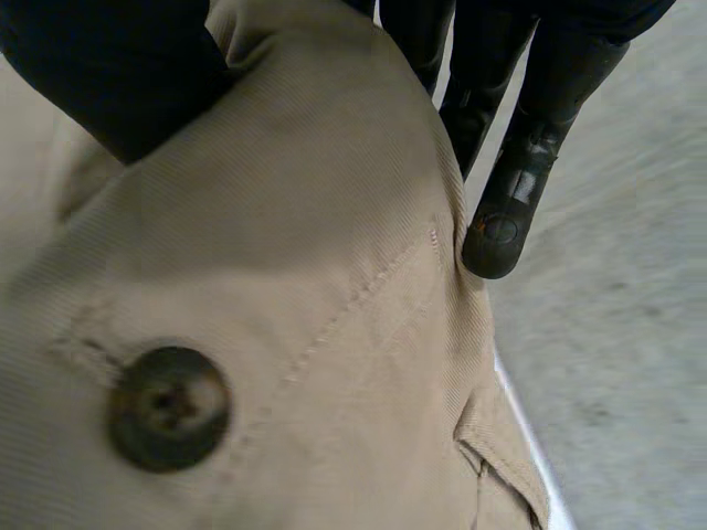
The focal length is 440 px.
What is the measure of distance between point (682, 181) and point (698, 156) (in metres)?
0.03

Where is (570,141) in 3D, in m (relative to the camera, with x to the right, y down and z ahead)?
(0.254, -0.138, 0.498)

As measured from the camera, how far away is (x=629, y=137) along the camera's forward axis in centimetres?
46.5

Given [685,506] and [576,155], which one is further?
[576,155]

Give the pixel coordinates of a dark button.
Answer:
[165, 407]

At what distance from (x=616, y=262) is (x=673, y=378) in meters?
0.12

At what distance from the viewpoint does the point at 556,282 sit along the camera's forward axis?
0.49m

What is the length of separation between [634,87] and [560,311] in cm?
25.6

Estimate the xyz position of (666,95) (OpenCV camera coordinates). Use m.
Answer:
(0.331, -0.173, 0.449)

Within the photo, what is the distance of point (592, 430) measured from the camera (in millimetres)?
457

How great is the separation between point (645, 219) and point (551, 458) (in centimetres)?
27.7

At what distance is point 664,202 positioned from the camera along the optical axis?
1.449 feet

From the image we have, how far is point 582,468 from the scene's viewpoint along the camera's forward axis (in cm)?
45.9

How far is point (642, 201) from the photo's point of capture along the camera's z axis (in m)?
0.45

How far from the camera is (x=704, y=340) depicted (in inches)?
16.23

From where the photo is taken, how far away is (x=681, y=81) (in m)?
0.44
